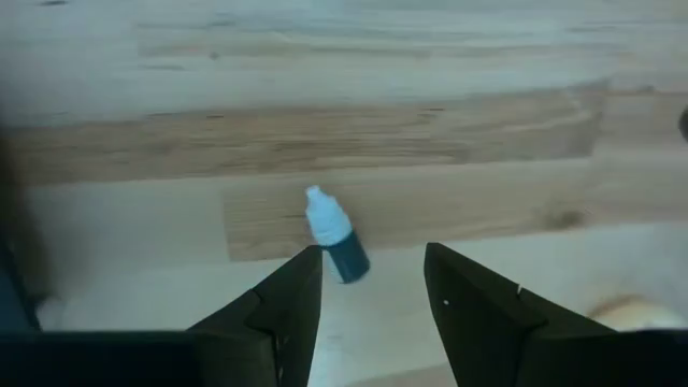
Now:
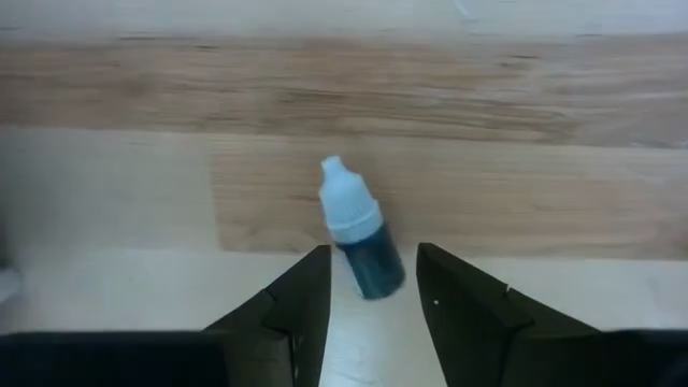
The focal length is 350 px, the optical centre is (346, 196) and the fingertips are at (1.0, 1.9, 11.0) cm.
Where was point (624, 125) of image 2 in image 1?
[501, 148]
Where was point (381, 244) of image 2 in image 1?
[353, 243]
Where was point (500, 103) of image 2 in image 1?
[422, 140]
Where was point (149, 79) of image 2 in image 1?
[172, 141]
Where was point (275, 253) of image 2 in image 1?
[273, 259]
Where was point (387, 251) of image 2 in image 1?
[357, 247]
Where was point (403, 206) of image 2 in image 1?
[367, 215]
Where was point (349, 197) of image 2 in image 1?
[328, 212]
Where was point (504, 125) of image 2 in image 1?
[426, 153]
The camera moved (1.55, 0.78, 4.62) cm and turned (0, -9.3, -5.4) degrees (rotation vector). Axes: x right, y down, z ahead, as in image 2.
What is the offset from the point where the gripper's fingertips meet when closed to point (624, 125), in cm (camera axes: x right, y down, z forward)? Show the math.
Match in image 1: (501, 148)
Lens distortion: small
Corrected for the turn = (501, 148) rotated by (0, 9.3, 5.4) degrees = (579, 163)
Disparity in x = 579 − 624 = -45 px
Pixels from centre = 579 − 346 = 233 px
Depth = (focal length × move right − pixels from centre × move ahead) / disparity = (350 × 1.55 − 233 × 4.62) / (-45) = (542.5 − 1076.46) / (-45) = -533.96 / (-45) = 11.9 cm
Right of the camera ≈ 9.6 cm
Down from the camera ≈ -2.5 cm
From the fingertips = (right, down, depth) − fingertips = (9.6, -2.5, 11.9) − (1.0, 1.9, 11.0) = (8.6, -4.4, 0.9) cm
Between the fingers? no
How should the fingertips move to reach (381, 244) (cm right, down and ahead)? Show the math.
Match in image 1: (353, 243)
Lens distortion: small
Corrected for the turn = (353, 243) rotated by (0, 9.3, 5.4) degrees = (406, 247)
Disparity in x = 406 − 381 = 25 px
Pixels from centre = 406 − 346 = 60 px
Depth = (focal length × move right − pixels from centre × move ahead) / disparity = (350 × 1.55 − 60 × 4.62) / 25 = (542.5 − 277.2) / 25 = 265.3 / 25 = 10.6 cm
Right of the camera = (x − centre x) × depth / focal length = (381 − 346) × 10.6 / 350 = 1.1 cm
Down from the camera = (y − centre y) × depth / focal length = (244 − 196) × 10.6 / 350 = 1.5 cm
From the fingertips = (right, down, depth) − fingertips = (1.1, 1.5, 10.6) − (1.0, 1.9, 11.0) = (0.1, -0.4, -0.4) cm
Between the fingers? yes
